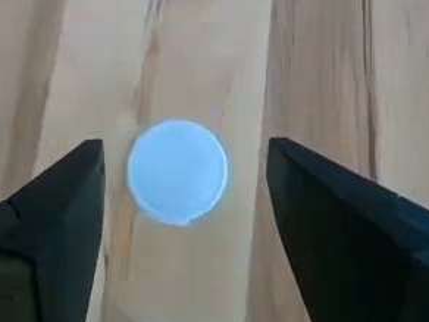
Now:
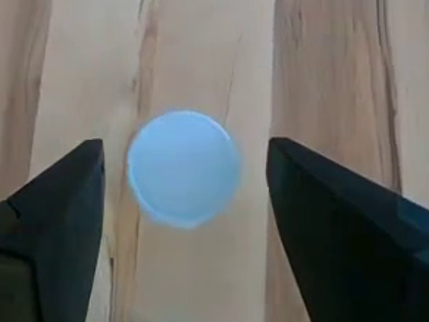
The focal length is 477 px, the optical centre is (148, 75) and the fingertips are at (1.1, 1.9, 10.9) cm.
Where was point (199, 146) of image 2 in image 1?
[194, 154]
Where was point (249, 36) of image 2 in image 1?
[244, 55]
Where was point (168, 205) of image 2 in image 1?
[162, 205]
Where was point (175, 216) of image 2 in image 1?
[169, 216]
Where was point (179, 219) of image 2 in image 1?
[173, 219]
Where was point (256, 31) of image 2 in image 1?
[251, 51]
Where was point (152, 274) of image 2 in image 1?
[144, 272]
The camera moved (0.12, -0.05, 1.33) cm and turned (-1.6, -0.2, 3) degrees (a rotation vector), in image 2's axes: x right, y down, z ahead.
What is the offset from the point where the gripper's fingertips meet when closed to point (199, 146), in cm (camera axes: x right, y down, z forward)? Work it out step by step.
Match in image 1: (194, 154)
Lens distortion: small
Without the rotation = (194, 154) rotated by (1.6, 0.2, -3) degrees = (199, 138)
Parallax in y = 138 - 146 = -8 px, too small to triangulate
Estimated depth: about 11.0 cm
Right of the camera = (x - centre x) * depth / focal length = (199 - 148) * 11.0 / 477 = 1.2 cm
Down from the camera = (y - centre y) * depth / focal length = (146 - 75) * 11.0 / 477 = 1.6 cm
Offset = (right, down, depth) - fingertips = (1.2, 1.6, 11.0) - (1.1, 1.9, 10.9) = (0.1, -0.3, 0.1) cm
Between the fingers? yes
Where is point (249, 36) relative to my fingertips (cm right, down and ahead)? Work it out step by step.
Match in image 1: (244, 55)
Lens distortion: small
Without the rotation = (244, 55) rotated by (1.6, 0.2, -3) degrees = (244, 37)
Parallax in x = 244 - 249 = -5 px, too small to triangulate
Estimated depth: about 17.8 cm
Right of the camera = (x - centre x) * depth / focal length = (249 - 148) * 17.8 / 477 = 3.8 cm
Down from the camera = (y - centre y) * depth / focal length = (36 - 75) * 17.8 / 477 = -1.5 cm
Offset = (right, down, depth) - fingertips = (3.8, -1.5, 17.8) - (1.1, 1.9, 10.9) = (2.7, -3.4, 6.9) cm
Between the fingers? no
